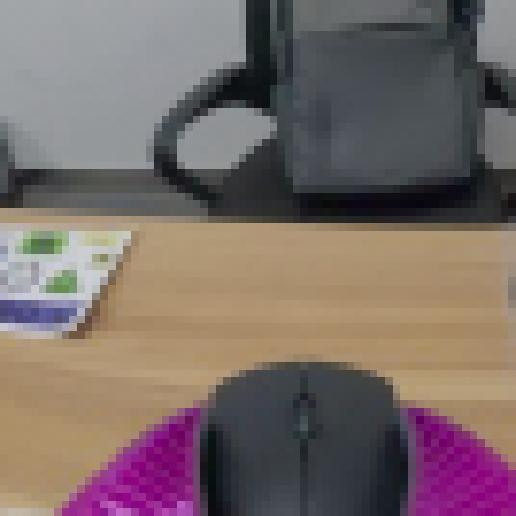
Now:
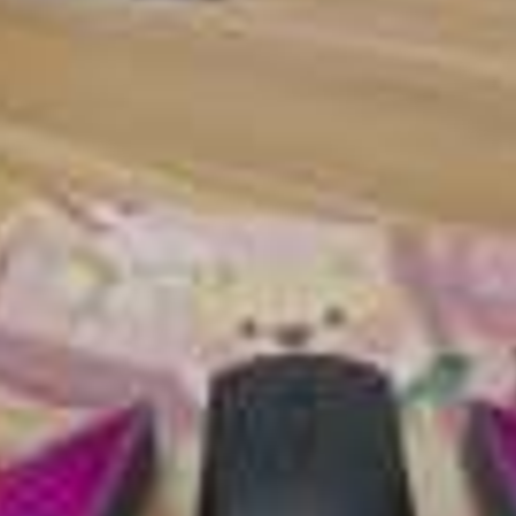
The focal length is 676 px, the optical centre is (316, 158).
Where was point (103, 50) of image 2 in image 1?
[0, 398]
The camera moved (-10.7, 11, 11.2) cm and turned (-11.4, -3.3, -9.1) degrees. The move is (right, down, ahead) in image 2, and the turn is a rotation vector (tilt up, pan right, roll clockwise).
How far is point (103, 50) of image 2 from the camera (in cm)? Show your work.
In image 1: (0, 398)
Lens distortion: too large to triangulate
Depth ≈ 36.0 cm
